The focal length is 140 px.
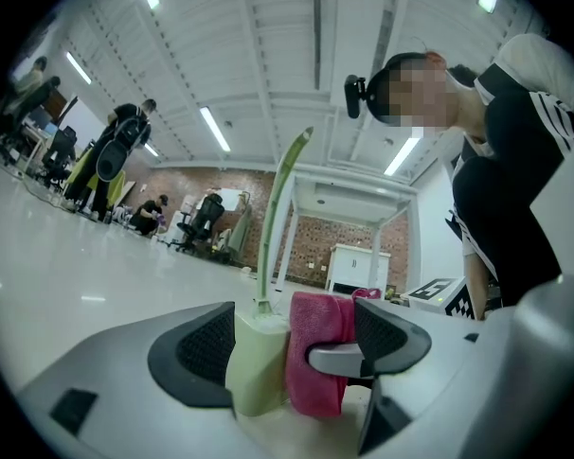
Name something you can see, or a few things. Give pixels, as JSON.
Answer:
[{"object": "holder", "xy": [257, 372]}, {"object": "cloth", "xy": [313, 394]}]

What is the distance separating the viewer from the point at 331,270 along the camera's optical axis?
234.2 centimetres

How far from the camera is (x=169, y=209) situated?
347.3cm

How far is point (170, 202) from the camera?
3.56 m

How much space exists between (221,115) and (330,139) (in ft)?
8.08

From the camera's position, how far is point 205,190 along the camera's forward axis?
11.587 ft

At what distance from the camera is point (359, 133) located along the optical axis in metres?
2.17

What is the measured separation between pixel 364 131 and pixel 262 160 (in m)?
2.56

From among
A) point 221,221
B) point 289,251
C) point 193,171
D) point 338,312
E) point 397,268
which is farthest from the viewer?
point 193,171

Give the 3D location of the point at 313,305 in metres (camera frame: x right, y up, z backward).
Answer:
(0.026, -0.078, -0.136)

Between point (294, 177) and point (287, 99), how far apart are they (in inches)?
94.13

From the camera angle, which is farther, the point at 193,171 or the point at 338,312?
the point at 193,171

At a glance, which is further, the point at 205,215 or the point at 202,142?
the point at 202,142

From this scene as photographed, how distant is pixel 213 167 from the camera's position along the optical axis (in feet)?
12.44

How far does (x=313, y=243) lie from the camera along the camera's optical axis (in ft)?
9.35

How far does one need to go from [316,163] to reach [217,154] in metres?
2.81

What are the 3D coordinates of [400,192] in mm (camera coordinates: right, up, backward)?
(654, 217, -681)

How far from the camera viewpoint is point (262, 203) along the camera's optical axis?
127.19 inches
